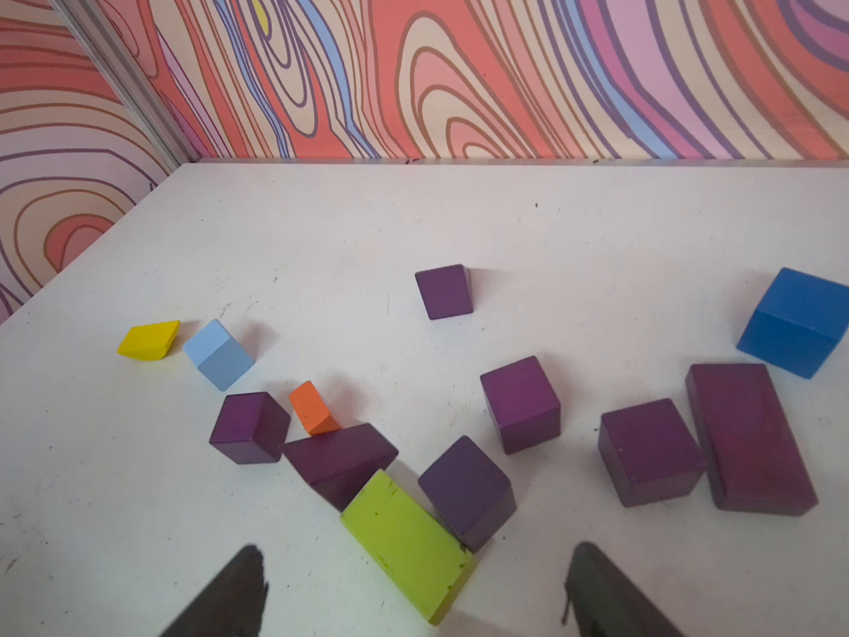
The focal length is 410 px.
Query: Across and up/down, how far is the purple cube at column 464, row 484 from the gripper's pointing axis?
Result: To center the purple cube at column 464, row 484 on the tool axis, the gripper moves 2.0 cm to the right and 4.5 cm down.
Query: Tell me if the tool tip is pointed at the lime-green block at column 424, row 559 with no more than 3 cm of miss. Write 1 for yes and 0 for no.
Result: 0
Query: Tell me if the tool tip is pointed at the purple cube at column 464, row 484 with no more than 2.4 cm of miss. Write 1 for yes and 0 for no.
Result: 0
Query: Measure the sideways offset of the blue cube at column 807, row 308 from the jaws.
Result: Roughly 17.3 cm to the right.
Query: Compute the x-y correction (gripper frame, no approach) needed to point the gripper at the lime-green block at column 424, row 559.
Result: Shift 0.3 cm to the right and 7.3 cm down.
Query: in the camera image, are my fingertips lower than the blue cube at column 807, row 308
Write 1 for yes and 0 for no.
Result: 1.
